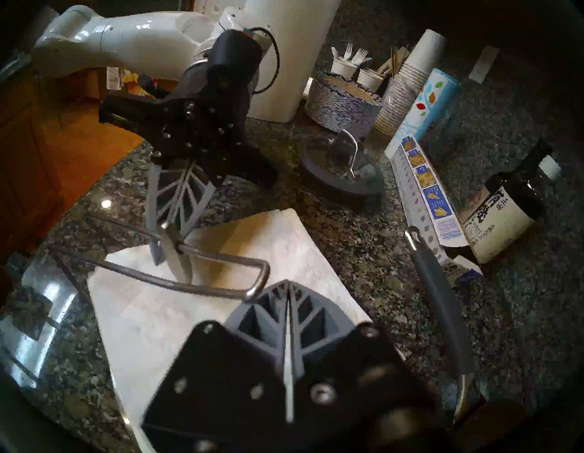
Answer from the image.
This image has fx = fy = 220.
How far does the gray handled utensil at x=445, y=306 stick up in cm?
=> It stands 6.8 cm high.
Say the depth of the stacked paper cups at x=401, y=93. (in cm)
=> Its depth is about 53.9 cm.
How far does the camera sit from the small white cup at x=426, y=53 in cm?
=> Roughly 46.1 cm.
